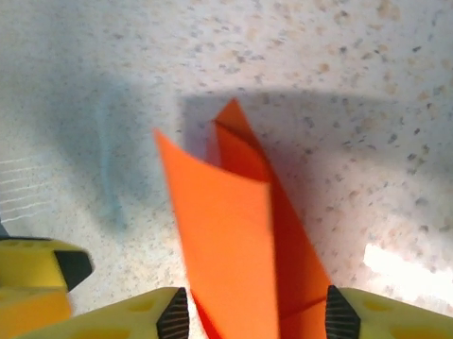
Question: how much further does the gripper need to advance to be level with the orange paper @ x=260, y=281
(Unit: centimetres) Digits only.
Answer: 4.0

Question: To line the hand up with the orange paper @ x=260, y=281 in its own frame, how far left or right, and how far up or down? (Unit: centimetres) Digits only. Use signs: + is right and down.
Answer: 0.2, 3.0

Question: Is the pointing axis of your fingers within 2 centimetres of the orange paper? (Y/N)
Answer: N

